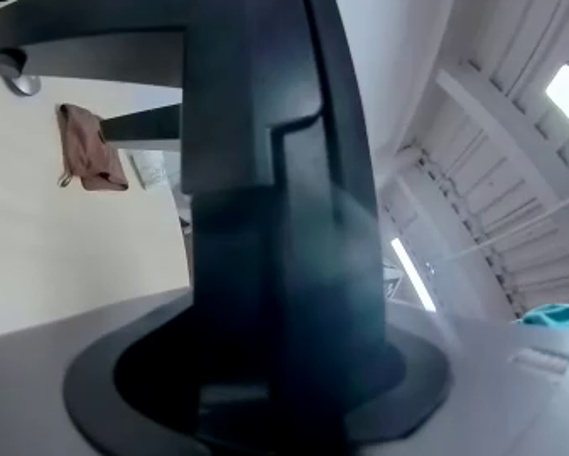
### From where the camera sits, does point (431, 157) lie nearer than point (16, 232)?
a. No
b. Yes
a. No

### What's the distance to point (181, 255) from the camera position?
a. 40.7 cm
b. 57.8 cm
b. 57.8 cm

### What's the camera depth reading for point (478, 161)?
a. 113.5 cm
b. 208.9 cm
b. 208.9 cm

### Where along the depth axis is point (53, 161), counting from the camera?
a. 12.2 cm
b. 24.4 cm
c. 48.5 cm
b. 24.4 cm

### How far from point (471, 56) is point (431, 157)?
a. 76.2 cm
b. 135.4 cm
b. 135.4 cm

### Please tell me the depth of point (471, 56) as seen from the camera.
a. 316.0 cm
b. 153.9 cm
b. 153.9 cm

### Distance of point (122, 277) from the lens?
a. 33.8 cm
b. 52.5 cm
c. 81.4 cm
a. 33.8 cm

